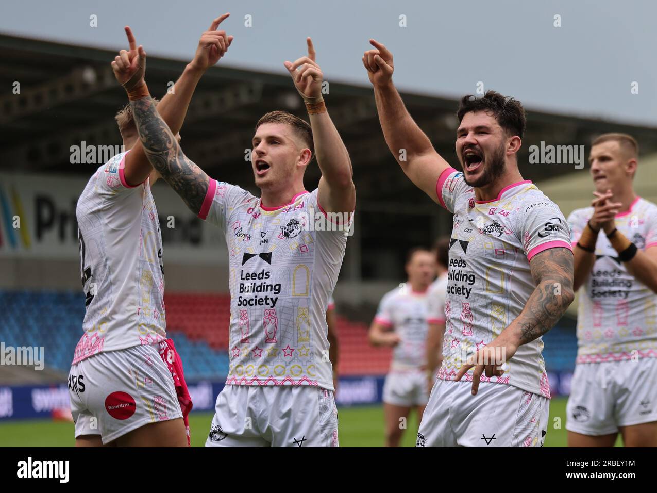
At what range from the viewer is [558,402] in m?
21.3

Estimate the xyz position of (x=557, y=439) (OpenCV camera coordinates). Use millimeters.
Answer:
(3221, 2703, 11743)

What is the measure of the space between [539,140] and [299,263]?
834 inches

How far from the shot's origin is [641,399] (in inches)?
212

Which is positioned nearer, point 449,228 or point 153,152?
point 153,152

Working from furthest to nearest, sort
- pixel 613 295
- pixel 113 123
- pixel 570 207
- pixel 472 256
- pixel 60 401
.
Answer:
pixel 570 207 → pixel 113 123 → pixel 60 401 → pixel 613 295 → pixel 472 256

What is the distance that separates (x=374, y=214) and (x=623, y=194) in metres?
25.0

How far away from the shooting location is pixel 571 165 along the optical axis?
88.1 ft

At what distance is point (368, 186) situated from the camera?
2961cm

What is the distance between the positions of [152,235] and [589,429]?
3.14 m

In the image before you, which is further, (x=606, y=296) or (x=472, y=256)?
(x=606, y=296)

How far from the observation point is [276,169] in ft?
14.2

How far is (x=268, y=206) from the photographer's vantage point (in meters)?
4.41

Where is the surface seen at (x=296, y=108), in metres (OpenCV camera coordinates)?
(-0.78, -3.33, 20.08)

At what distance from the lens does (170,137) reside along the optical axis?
418 cm

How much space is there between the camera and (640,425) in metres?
5.38

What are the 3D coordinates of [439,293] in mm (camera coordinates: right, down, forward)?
(1296, 549, 9730)

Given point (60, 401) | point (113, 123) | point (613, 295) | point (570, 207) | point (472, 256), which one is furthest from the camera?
point (570, 207)

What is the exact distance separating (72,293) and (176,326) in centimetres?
305

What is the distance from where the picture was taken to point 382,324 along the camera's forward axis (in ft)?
36.1

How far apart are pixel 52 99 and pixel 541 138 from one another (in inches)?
518

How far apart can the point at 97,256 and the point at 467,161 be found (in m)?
1.92

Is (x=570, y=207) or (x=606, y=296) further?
(x=570, y=207)
